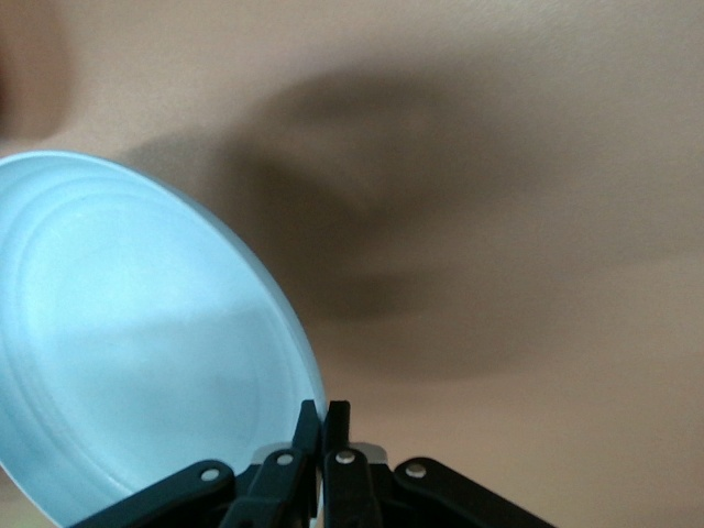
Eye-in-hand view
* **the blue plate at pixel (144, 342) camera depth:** 190 mm.
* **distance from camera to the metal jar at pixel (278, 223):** Not in the image.
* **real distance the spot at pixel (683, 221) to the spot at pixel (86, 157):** 269 mm.
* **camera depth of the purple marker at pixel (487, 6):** Not visible.
